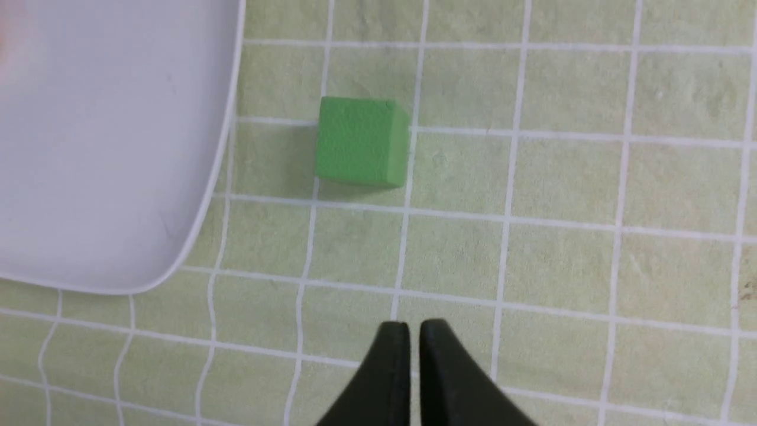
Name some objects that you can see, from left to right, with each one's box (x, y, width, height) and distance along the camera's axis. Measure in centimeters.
white plate: [0, 0, 244, 294], 29.3 cm
green cube: [315, 97, 95, 90], 22.8 cm

